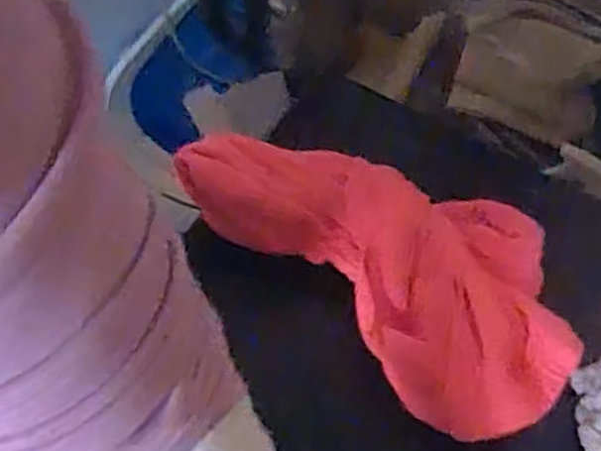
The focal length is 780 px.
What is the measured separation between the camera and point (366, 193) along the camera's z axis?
53.6cm

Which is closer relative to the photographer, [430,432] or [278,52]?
[430,432]

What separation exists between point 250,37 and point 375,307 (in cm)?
60.0

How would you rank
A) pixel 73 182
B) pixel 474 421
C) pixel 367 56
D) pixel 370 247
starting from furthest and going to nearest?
pixel 367 56, pixel 370 247, pixel 474 421, pixel 73 182

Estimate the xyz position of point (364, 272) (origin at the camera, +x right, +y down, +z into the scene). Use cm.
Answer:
(4.3, 3.0, 51.9)

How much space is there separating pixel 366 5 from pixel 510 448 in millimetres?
594

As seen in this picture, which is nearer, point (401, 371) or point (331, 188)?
point (401, 371)

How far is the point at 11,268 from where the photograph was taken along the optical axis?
0.672 ft

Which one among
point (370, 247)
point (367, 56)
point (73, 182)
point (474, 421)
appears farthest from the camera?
point (367, 56)

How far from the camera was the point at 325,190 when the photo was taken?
534 millimetres

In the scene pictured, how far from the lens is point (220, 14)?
3.332 ft

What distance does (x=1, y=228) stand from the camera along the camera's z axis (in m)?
0.196

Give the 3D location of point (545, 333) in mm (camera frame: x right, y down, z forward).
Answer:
(152, 66, 477)

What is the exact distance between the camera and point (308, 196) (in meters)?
0.533

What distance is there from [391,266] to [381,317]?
0.036m

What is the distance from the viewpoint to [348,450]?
50.4 cm

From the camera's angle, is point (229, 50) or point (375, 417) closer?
point (375, 417)

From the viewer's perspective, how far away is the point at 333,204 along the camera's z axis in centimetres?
53.1

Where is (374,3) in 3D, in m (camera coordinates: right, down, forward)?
(0.089, -0.267, 0.924)

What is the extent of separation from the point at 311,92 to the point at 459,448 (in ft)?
1.983

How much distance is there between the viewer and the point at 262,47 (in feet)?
3.320

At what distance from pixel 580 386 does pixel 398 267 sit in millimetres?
146
